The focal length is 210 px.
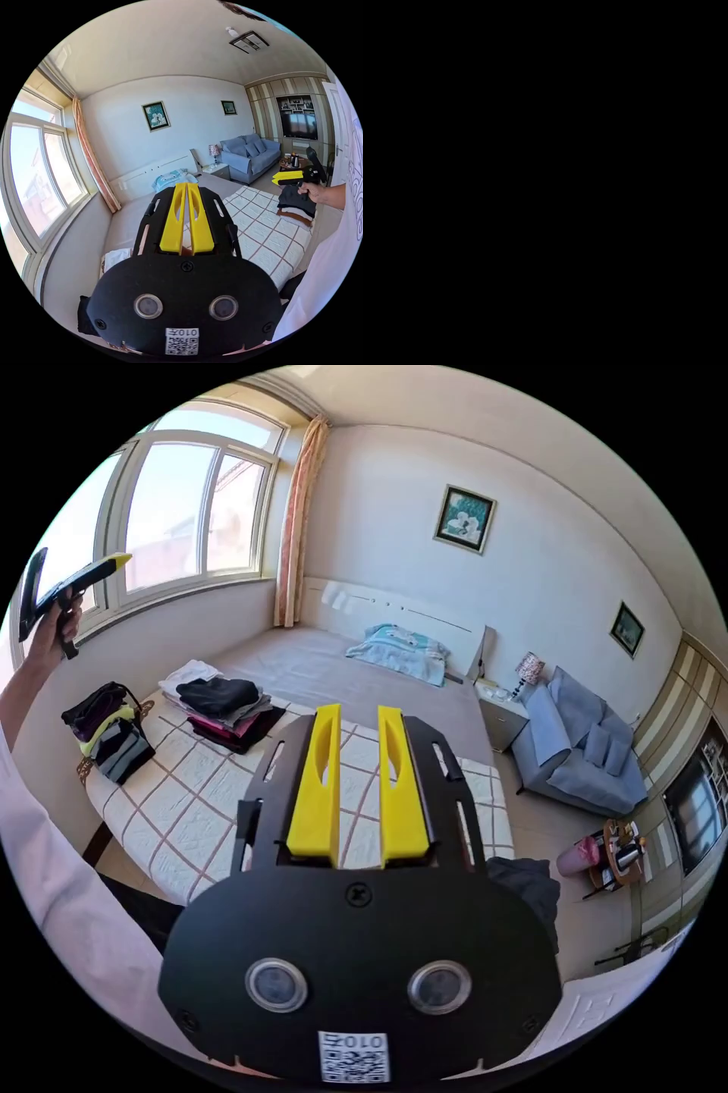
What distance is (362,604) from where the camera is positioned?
2131 mm

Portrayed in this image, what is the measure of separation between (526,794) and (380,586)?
9.270 ft

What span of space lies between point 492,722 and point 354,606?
2035 millimetres

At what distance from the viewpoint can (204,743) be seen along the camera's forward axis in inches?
31.50

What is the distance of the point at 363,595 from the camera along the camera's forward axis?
208.1 centimetres

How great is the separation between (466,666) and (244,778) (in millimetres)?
2400

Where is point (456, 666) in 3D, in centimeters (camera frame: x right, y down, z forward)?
(106.7, -80.5, 222.1)

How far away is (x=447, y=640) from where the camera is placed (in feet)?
6.92

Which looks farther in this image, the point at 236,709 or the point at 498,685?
the point at 498,685

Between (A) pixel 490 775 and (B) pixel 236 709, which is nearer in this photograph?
(B) pixel 236 709

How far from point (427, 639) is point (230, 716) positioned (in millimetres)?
2049

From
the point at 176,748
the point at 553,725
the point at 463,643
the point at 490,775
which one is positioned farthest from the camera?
the point at 463,643

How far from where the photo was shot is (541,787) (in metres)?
1.65

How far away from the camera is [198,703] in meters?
0.69

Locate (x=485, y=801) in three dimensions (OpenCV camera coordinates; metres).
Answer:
(0.586, 0.310, 0.887)

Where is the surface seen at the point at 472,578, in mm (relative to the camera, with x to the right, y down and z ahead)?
(1155, -1665, 1686)

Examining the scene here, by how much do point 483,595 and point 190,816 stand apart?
2861mm

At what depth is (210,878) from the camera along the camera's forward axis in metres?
0.44

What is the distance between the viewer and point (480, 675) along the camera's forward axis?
222.6 cm

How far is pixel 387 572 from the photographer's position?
189.3 centimetres

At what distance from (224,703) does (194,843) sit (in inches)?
19.96

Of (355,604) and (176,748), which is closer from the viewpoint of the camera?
(176,748)

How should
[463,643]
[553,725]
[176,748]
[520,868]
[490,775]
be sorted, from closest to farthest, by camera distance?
1. [520,868]
2. [176,748]
3. [490,775]
4. [553,725]
5. [463,643]
